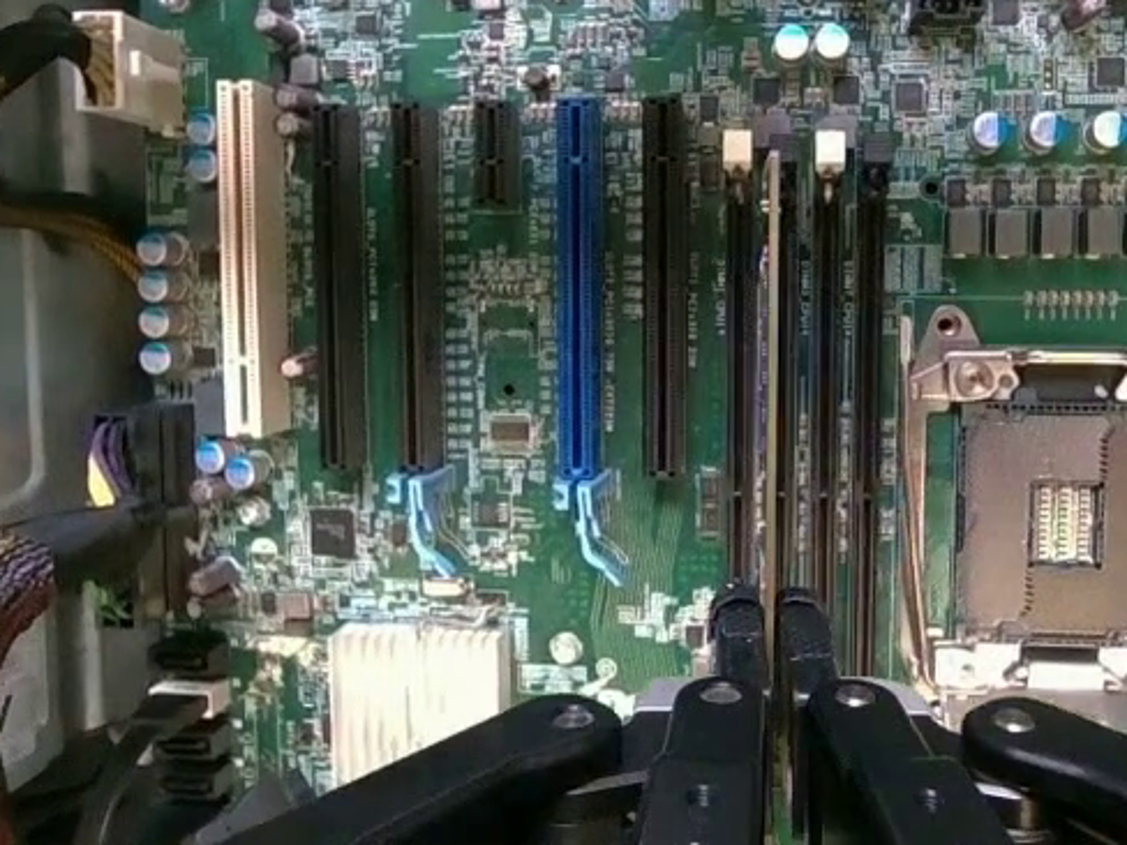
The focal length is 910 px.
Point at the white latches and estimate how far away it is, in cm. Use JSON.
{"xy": [735, 151], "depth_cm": 20.0}
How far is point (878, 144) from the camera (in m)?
0.197
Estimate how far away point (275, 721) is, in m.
0.239
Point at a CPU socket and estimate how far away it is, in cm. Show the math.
Location: (1070, 485)
Endpoints: (1065, 694), (1071, 350)
Size in the image = sqrt((1071 - 1065)^2 + (694 - 350)^2) = 344 px
Physical size ≈ 8.2 cm
Depth = focal length * physical size / size in the image = 910 * 8.2 / 344 = 21.7 cm
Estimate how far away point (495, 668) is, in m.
0.222
